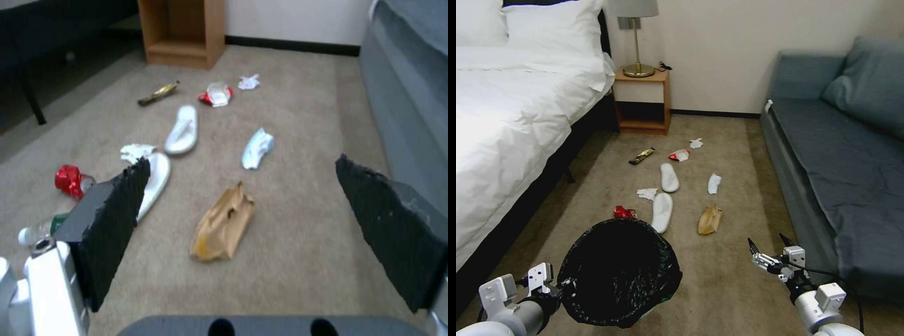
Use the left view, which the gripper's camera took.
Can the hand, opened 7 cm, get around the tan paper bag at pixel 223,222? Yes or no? no
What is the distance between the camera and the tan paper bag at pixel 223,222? I'd estimate 51.9 cm.
